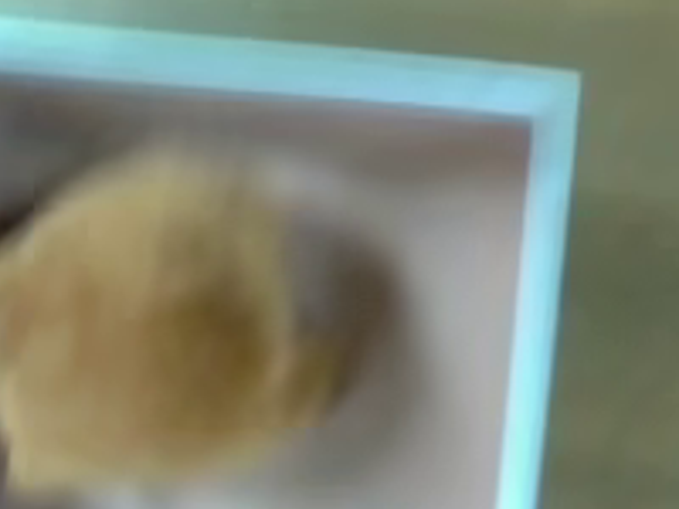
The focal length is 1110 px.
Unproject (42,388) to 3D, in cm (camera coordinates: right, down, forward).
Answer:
(-7.7, 3.4, 28.9)

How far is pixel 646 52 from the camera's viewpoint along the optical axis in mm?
368

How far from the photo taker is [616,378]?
13.77 inches

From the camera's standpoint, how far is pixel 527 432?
27.8cm

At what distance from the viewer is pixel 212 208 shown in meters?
0.31

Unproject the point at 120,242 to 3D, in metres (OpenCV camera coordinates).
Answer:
(-0.058, -0.004, 0.296)

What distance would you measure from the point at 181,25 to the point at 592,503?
0.712 feet

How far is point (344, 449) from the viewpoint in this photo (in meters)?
0.36

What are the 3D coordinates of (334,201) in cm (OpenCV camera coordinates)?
(-0.1, -1.9, 37.5)

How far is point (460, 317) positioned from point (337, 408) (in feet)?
0.16

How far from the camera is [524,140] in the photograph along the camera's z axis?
0.976 feet

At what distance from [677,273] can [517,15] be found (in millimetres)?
104

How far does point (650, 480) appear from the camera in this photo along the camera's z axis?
1.124 feet

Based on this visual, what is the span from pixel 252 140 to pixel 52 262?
3.16 inches

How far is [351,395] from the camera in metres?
0.36

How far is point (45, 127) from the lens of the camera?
0.36m
